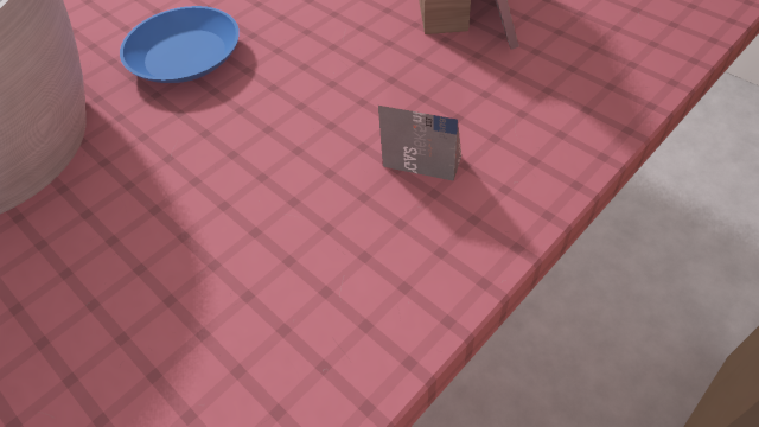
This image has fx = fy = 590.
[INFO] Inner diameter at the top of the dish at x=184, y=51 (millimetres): 79 millimeters
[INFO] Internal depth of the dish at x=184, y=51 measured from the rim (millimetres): 12 millimeters
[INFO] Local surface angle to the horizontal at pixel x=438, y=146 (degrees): 90 deg
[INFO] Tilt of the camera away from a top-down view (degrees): 38 deg
